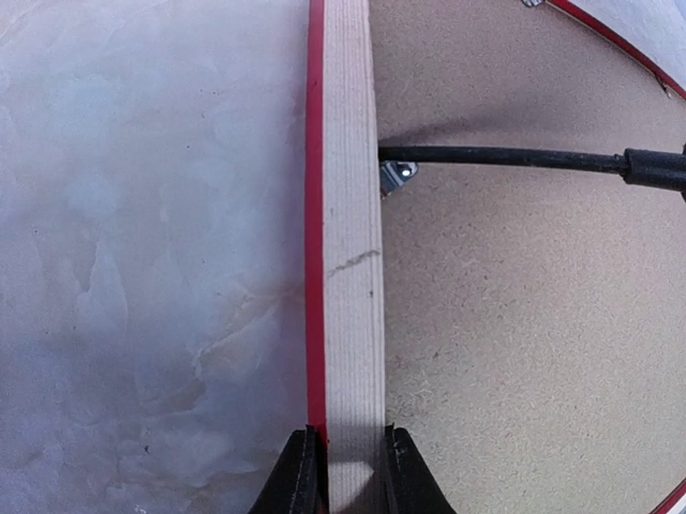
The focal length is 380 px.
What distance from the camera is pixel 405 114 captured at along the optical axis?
11.5cm

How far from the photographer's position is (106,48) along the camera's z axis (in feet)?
0.306

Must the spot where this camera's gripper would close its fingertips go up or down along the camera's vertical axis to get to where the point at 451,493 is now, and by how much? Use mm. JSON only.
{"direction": "down", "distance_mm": 26}

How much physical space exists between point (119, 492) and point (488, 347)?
0.396 ft

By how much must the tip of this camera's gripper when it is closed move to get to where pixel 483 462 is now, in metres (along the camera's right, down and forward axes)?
(0.045, 0.017, 0.013)

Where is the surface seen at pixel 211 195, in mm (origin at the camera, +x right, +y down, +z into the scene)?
(-37, -17, 101)

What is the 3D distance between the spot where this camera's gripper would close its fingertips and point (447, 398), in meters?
0.033

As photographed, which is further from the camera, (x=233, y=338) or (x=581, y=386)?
(x=581, y=386)

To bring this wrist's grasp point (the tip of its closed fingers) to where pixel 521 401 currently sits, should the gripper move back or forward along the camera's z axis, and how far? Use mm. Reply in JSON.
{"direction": "forward", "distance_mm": 19}

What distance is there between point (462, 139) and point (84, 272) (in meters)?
0.124

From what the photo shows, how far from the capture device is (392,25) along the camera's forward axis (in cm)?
11.8

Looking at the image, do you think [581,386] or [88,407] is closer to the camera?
[88,407]

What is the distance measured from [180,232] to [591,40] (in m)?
0.232

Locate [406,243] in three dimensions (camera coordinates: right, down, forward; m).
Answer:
(0.018, -0.004, 0.108)

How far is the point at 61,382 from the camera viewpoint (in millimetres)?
81

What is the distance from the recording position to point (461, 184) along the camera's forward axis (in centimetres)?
11.6

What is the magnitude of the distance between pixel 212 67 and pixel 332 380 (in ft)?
0.322

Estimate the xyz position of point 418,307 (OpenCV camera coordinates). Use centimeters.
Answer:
(2.1, 1.4, 10.6)

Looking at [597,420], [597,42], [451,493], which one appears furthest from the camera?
[597,42]

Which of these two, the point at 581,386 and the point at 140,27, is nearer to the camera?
the point at 140,27

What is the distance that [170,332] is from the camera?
0.093m

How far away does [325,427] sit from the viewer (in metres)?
0.083

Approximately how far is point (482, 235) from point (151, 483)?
126mm

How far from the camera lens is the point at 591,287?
0.129 m

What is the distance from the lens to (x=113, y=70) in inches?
3.69

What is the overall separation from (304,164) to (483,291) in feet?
0.221

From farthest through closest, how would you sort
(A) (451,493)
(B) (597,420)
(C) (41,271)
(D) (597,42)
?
(D) (597,42) → (B) (597,420) → (A) (451,493) → (C) (41,271)
